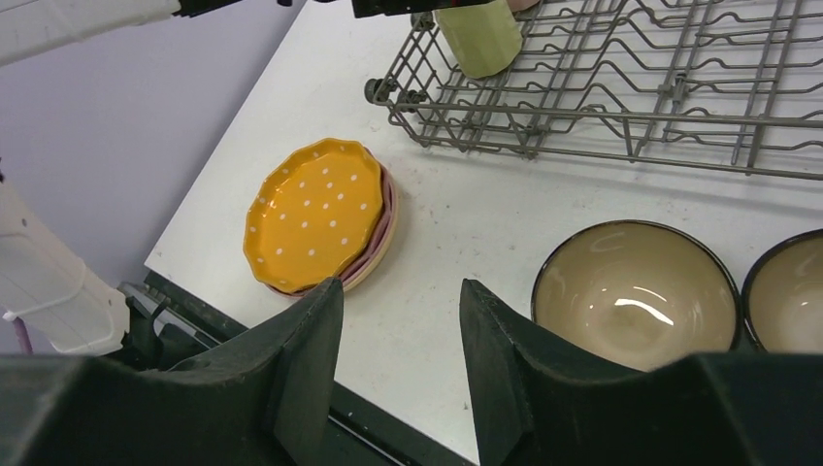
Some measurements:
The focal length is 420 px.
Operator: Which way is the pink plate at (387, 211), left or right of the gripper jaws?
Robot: left
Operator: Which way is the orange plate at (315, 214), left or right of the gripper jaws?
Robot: left
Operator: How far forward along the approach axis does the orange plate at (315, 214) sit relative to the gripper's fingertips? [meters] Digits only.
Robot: 0.258
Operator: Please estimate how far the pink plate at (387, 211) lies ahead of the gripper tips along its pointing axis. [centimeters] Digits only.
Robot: 23.0
